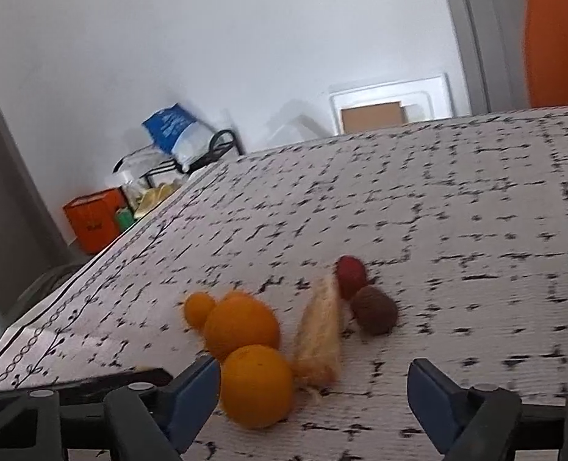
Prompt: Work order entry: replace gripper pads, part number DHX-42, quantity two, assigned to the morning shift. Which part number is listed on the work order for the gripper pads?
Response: DHX-42

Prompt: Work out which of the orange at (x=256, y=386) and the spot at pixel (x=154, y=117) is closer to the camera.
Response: orange at (x=256, y=386)

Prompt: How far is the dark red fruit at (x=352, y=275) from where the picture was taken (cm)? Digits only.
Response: 25.3

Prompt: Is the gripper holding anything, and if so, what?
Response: No, it doesn't appear to be holding anything

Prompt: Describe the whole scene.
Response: A cluster of fruit-like items, some orange, one pale and long, and two dark reddish-brown, sits on a white surface with dark speckles. Dark gripper fingers show at the bottom edge. Behind are a pale wall, a blue and white bag and other assorted items.

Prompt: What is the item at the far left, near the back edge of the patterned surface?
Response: An orange box-like container

